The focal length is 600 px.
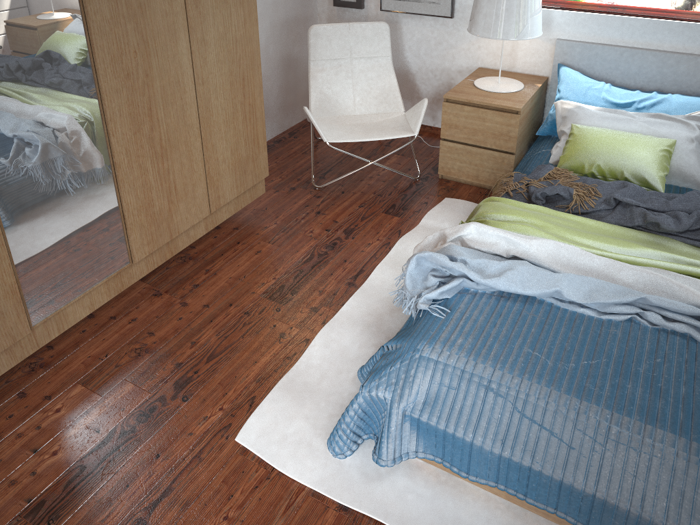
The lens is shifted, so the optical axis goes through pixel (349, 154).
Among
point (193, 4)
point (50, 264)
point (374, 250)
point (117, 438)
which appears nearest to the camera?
point (117, 438)

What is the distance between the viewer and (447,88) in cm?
393

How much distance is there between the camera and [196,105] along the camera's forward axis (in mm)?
2465

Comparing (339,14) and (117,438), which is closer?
(117,438)

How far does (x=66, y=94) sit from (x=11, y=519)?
124 centimetres

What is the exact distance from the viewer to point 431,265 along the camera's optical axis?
211 centimetres

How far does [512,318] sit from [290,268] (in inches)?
43.3

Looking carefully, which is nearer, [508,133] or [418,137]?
[508,133]

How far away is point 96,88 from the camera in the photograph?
2.03m

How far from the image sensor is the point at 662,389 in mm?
1662

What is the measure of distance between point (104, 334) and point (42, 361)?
222 millimetres

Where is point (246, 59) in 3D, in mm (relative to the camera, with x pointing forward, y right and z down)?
(2684, -466, -428)

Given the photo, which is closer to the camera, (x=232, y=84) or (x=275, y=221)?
(x=232, y=84)

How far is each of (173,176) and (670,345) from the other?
1.87 metres

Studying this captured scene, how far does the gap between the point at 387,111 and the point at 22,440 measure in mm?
2458

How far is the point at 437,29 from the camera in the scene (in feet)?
12.5

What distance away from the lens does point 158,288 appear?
2.56 meters

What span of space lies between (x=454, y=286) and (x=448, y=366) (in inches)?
12.6

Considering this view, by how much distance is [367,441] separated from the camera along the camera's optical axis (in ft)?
6.06

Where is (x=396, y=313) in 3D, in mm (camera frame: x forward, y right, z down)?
(2365, 186, 631)

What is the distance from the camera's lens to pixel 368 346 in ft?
7.21

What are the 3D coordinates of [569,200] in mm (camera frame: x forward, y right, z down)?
(2507, 921, 195)

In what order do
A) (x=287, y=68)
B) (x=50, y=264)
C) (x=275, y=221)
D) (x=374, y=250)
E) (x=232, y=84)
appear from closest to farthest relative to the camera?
(x=50, y=264) → (x=232, y=84) → (x=374, y=250) → (x=275, y=221) → (x=287, y=68)
